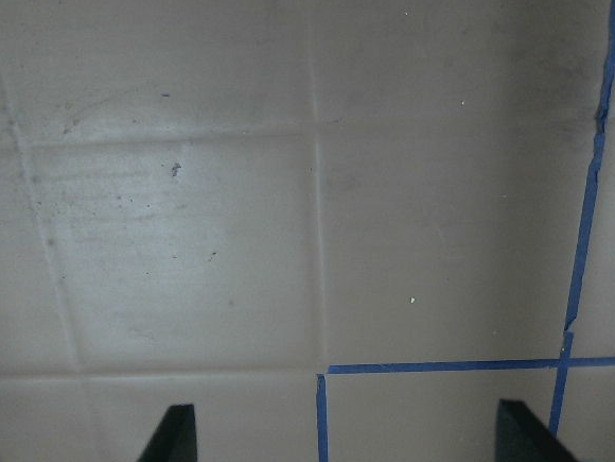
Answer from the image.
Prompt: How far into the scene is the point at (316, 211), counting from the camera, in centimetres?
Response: Approximately 43.5 cm

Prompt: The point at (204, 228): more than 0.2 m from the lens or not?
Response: Yes

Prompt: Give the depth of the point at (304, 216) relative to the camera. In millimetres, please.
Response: Approximately 436 mm

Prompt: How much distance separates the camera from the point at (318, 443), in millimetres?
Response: Approximately 522 mm

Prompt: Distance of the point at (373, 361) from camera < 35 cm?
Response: No

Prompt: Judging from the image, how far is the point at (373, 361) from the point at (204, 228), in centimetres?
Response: Approximately 21.0 cm

